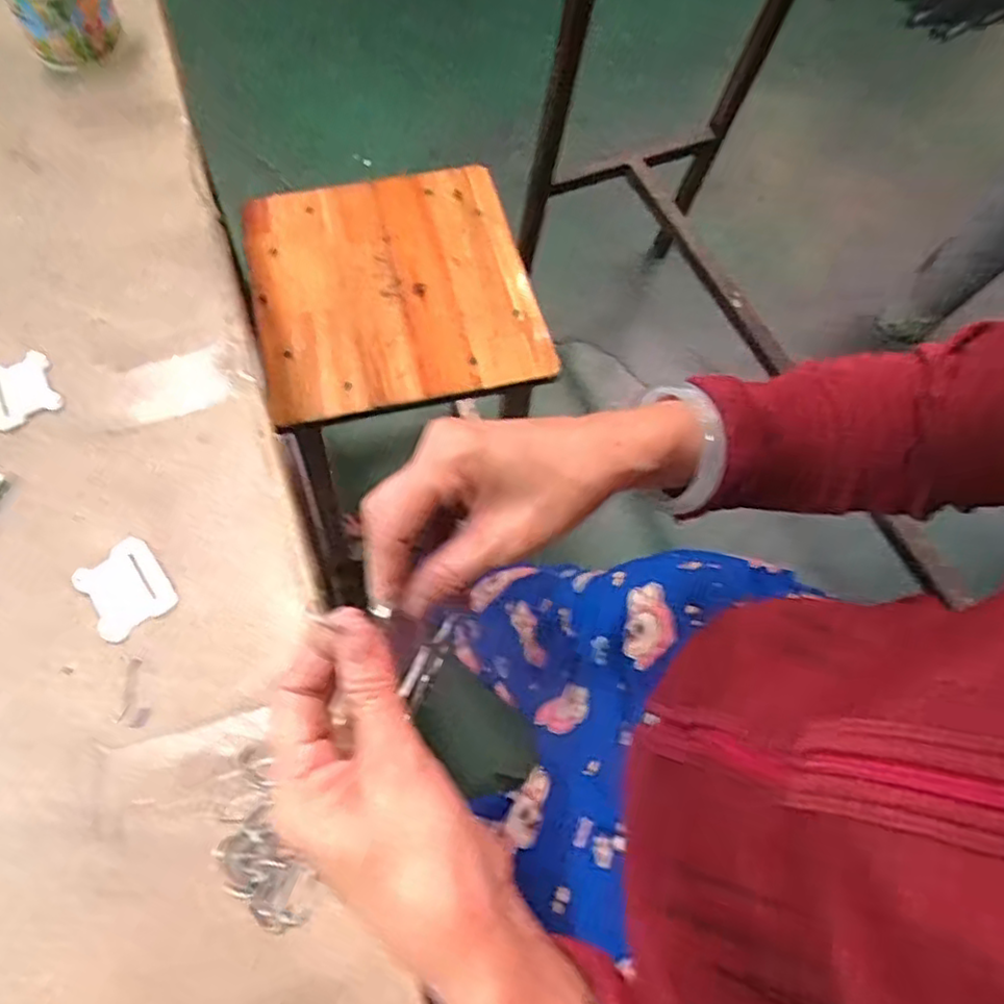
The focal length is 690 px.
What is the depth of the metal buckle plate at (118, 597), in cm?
42.2
